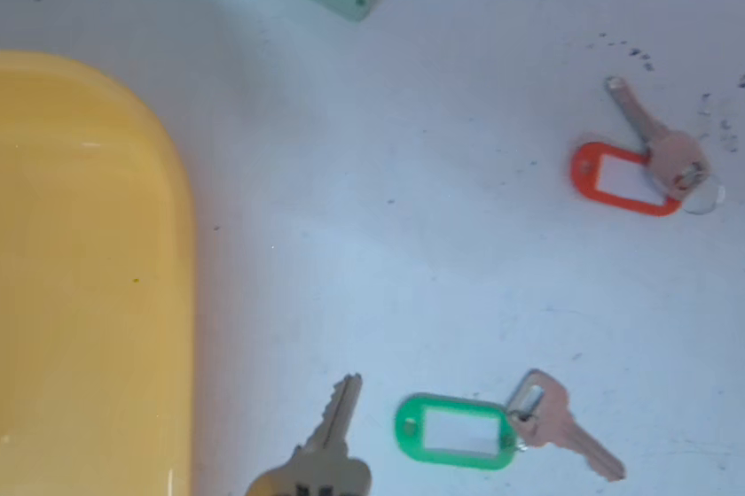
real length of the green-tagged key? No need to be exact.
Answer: 2 inches.
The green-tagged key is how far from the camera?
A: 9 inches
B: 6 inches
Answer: A
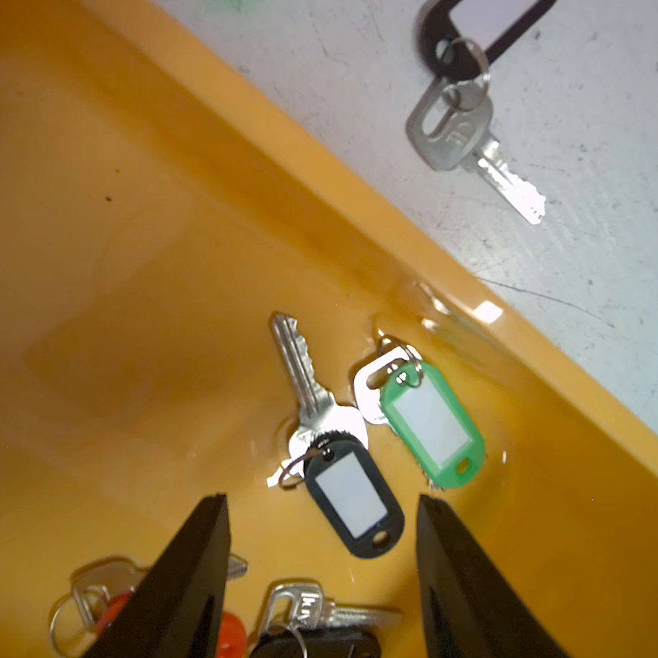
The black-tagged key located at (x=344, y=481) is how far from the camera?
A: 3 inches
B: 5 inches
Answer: B
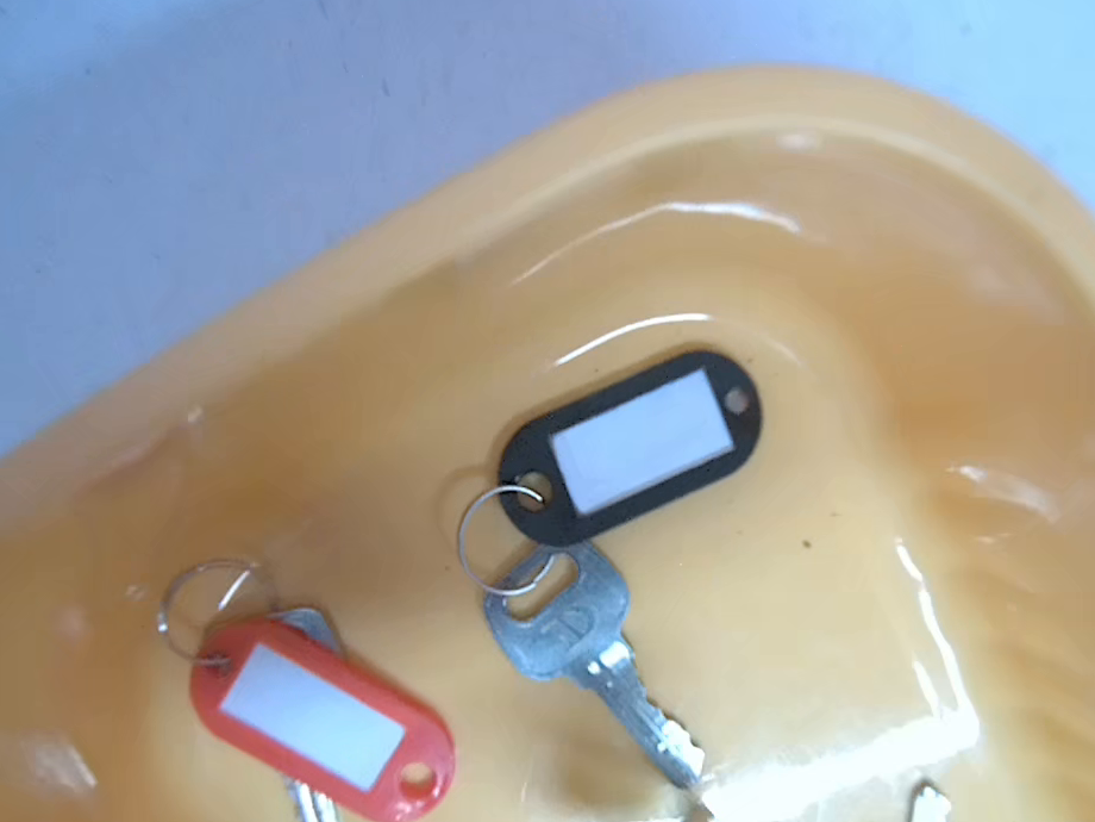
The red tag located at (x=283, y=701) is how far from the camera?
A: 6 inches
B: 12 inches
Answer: A
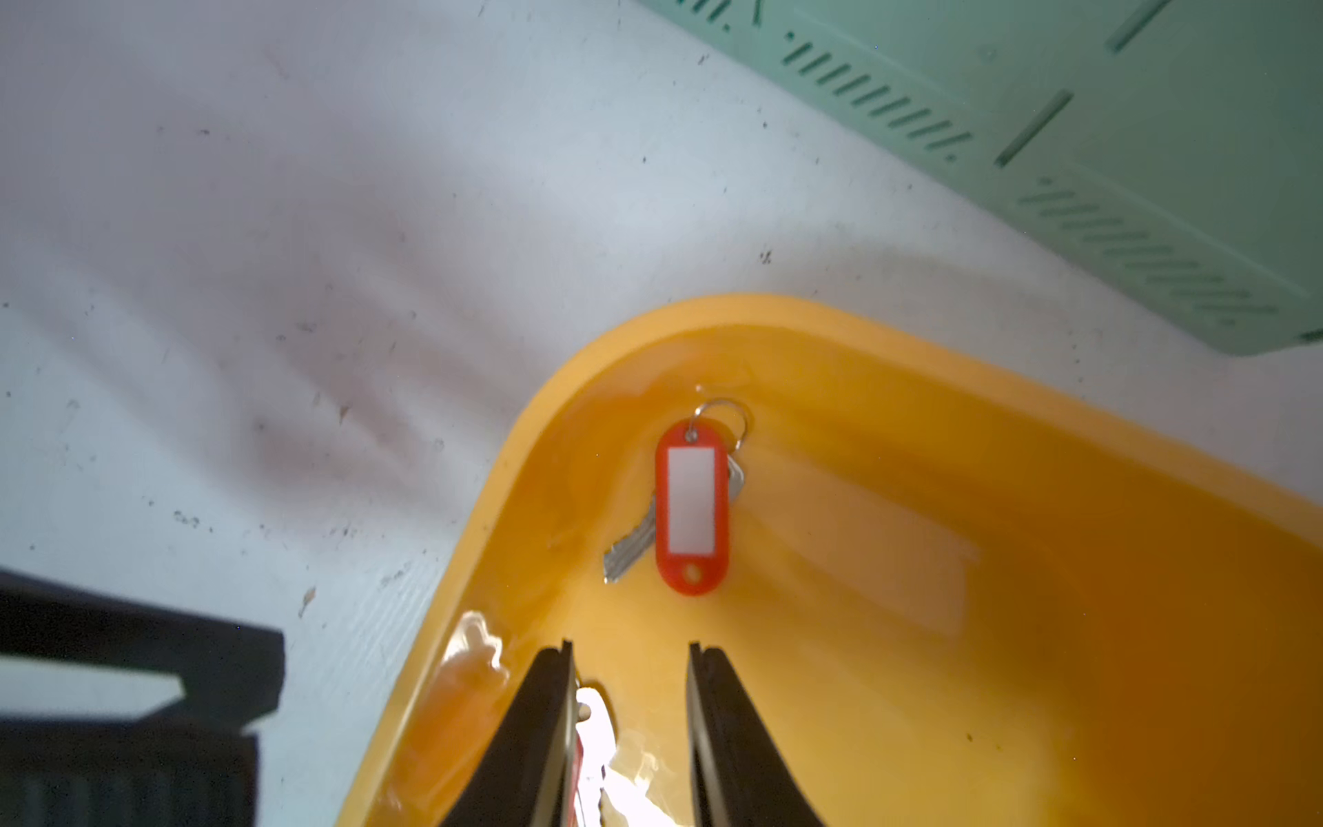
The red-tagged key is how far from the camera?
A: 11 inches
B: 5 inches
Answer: B
